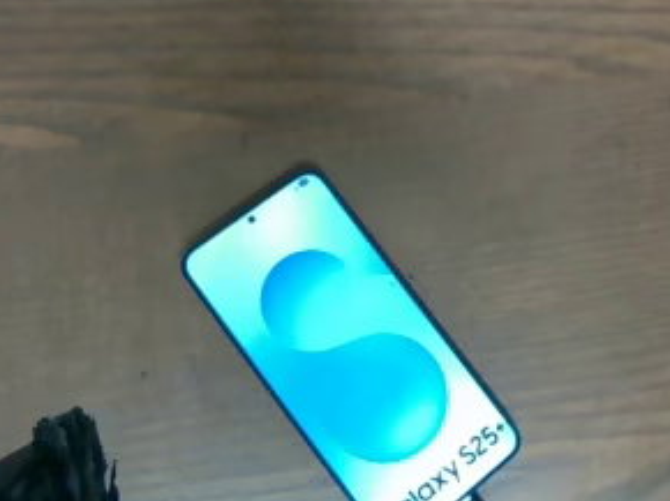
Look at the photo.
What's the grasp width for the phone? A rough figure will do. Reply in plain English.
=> About 7 cm.
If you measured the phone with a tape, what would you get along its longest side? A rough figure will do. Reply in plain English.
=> It measures roughly 16 cm.
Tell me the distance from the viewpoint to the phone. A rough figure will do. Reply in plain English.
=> It's 32 cm away.
